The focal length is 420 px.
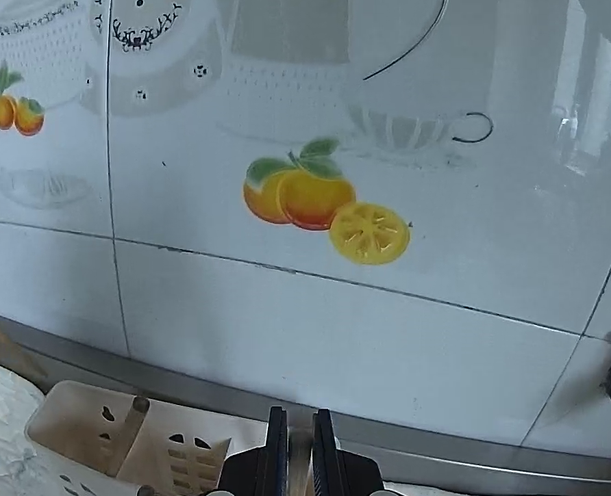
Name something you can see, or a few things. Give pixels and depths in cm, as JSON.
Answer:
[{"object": "table", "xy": [433, 453], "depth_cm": 27.5}, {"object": "wall", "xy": [433, 295], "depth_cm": 24.8}]

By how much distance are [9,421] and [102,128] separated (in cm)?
32.8

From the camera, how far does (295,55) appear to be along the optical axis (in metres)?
0.212

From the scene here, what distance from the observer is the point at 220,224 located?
260mm

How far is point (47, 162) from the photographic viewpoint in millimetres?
268

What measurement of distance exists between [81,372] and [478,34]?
37.9 cm

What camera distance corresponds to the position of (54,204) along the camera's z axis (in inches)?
11.10

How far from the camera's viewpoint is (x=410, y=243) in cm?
23.9

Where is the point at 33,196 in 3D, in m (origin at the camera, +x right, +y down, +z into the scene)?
(-0.214, -0.049, 0.284)

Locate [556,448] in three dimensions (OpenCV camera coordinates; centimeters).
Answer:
(20.6, 15.3, 26.8)

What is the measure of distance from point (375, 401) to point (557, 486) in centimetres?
17.3

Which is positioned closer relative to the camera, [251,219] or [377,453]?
[251,219]

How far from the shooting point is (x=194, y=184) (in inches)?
9.97

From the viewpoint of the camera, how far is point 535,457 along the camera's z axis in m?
0.267

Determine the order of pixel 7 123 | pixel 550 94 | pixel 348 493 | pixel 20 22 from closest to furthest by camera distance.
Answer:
pixel 348 493 → pixel 550 94 → pixel 20 22 → pixel 7 123

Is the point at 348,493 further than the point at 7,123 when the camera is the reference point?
No

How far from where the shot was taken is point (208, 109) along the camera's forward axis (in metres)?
0.233

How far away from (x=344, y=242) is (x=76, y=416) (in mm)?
219
